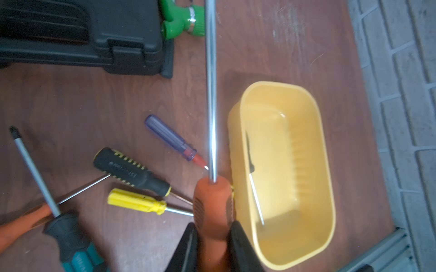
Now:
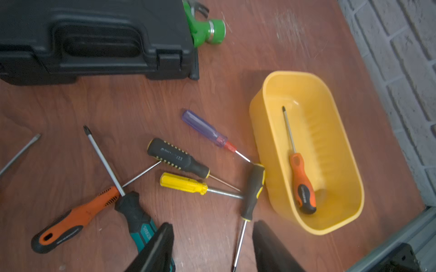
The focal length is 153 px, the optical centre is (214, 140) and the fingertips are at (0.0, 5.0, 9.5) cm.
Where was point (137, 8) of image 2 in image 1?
out of view
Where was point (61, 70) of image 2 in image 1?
out of view
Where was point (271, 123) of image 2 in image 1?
[244, 141]
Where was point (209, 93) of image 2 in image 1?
[183, 96]
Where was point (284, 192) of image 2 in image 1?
[248, 218]
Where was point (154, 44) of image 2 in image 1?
[105, 32]
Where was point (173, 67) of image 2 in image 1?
[134, 63]
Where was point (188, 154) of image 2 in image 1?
[145, 169]
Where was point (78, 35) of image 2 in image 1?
[3, 7]
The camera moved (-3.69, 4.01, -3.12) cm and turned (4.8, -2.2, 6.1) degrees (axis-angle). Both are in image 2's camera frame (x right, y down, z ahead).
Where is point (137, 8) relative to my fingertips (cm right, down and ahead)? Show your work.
Match in image 1: out of view, so can't triangulate
Estimated depth ~ 20.2 cm
Right of the camera ~ -10.2 cm
Down from the camera ~ -16.3 cm
Offset = (right, down, depth) - fingertips = (-10.2, -16.3, 20.2) - (0.0, 5.0, 9.5) = (-10.2, -21.3, 10.7) cm
Between the fingers? no
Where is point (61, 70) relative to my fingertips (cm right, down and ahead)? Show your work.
Match in image 1: out of view, so can't triangulate
Estimated depth ~ 18.2 cm
Right of the camera ~ -18.2 cm
Down from the camera ~ -7.9 cm
Offset = (right, down, depth) - fingertips = (-18.2, -7.9, 18.2) - (0.0, 5.0, 9.5) = (-18.2, -12.9, 8.7) cm
Between the fingers? no
